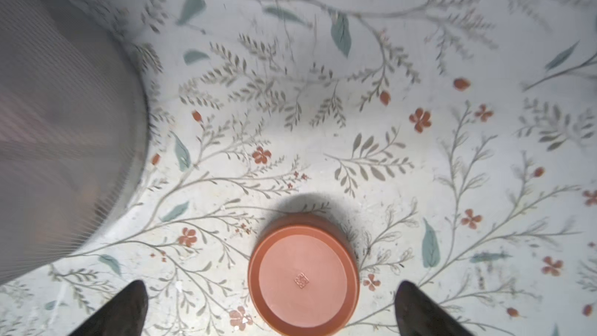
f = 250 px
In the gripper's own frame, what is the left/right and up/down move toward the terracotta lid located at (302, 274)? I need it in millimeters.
21 millimeters right and 71 millimeters down
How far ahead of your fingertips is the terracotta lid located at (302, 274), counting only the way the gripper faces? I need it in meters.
~0.068 meters
